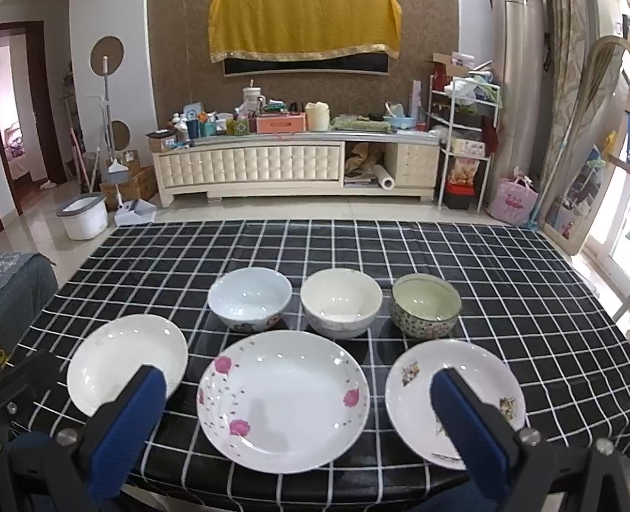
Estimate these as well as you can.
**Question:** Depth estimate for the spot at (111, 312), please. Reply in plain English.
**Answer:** Along the camera's viewing axis, the spot at (111, 312) is 45.6 cm out.

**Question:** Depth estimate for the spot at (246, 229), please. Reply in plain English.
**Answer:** Along the camera's viewing axis, the spot at (246, 229) is 69.5 cm out.

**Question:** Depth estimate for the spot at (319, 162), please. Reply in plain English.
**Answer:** Along the camera's viewing axis, the spot at (319, 162) is 179.2 cm out.

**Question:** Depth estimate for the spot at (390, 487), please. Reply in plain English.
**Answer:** Along the camera's viewing axis, the spot at (390, 487) is 24.7 cm out.

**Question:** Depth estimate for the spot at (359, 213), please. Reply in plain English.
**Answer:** Along the camera's viewing axis, the spot at (359, 213) is 176.8 cm out.

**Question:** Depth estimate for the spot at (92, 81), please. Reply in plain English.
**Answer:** Along the camera's viewing axis, the spot at (92, 81) is 163.8 cm out.

